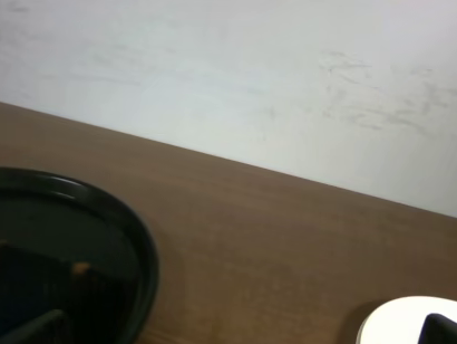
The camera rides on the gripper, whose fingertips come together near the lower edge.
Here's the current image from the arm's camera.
* **the white plate at column 387, row 340 from gripper fingertips (centimeters):** 26.9
